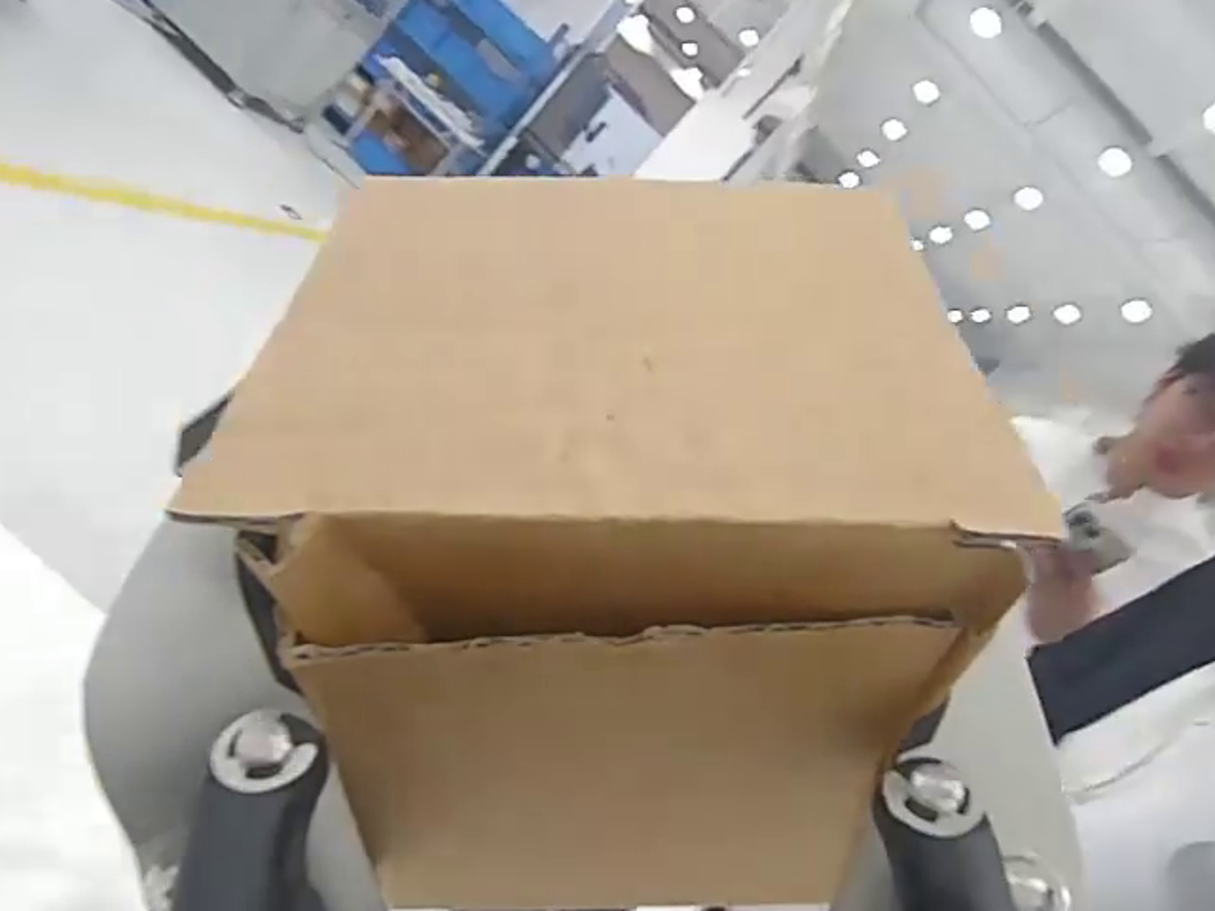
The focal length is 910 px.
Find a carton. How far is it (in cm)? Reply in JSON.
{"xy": [599, 483], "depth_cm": 8.7}
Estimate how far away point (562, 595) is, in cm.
9.3
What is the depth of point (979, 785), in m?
0.09
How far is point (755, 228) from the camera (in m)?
0.13
